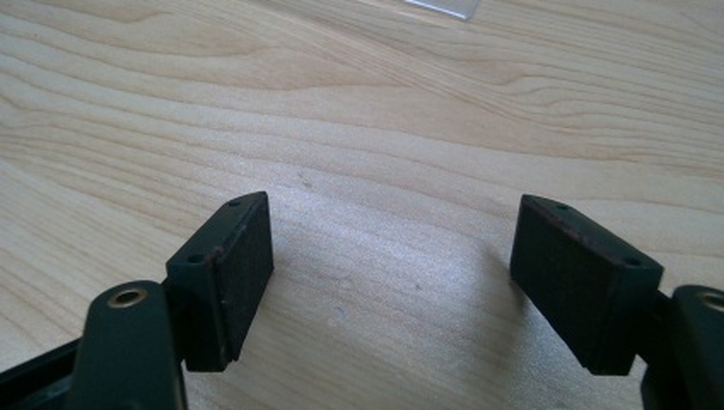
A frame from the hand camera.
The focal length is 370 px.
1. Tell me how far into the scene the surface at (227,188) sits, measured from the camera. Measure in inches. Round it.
about 5 inches
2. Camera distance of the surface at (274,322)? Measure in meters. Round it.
about 0.10 meters
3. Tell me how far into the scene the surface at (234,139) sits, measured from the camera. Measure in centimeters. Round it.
about 13 centimeters
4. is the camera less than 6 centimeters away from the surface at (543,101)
no
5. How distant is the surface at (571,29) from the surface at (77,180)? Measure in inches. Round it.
about 8 inches
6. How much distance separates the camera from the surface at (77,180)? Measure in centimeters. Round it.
about 12 centimeters
